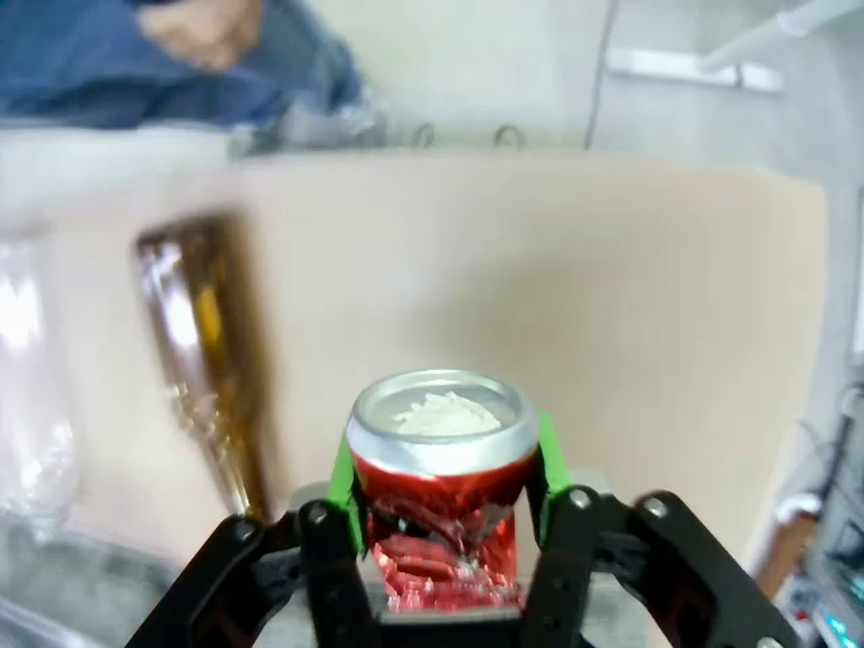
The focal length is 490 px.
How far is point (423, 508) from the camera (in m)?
0.114
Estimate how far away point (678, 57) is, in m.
0.920
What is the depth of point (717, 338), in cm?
24.5
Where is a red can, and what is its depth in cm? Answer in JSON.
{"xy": [442, 478], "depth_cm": 10.9}
